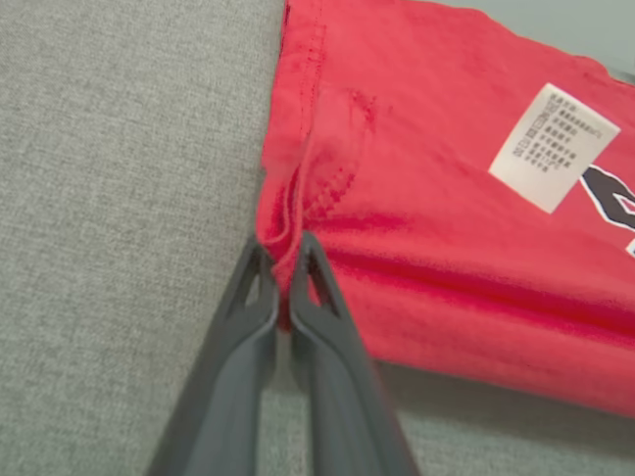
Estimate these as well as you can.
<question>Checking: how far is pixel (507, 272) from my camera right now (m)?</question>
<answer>0.134 m</answer>
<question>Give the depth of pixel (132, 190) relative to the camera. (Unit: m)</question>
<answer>0.141 m</answer>
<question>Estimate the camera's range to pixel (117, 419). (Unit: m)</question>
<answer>0.109 m</answer>
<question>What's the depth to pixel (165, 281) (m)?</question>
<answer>0.129 m</answer>
